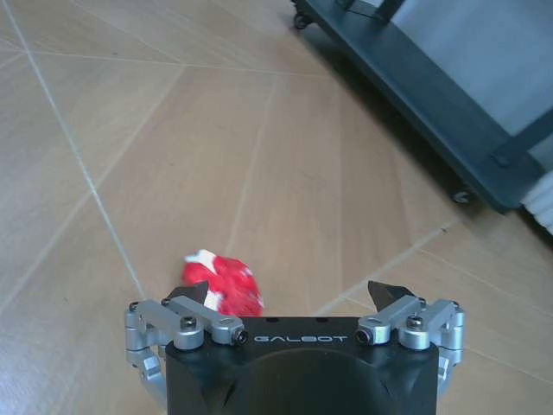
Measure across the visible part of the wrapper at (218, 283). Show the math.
Real size ≈ 7.0 cm
Endpoints: (182, 272), (260, 296)
Apparent size = √((260 − 182)² + (296 − 272)²) = 82 px
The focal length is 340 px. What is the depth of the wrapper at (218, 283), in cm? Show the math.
Distance from the camera = focal length × real size ÷ apparent size = 340 × 7.0 ÷ 82 = 29.0 cm
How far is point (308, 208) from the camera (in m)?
0.45
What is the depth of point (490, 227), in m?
0.70
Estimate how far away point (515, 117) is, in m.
0.90
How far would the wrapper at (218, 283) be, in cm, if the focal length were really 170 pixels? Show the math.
Distance from the camera = focal length × real size ÷ apparent size = 170 × 7.0 ÷ 82 = 14.5 cm
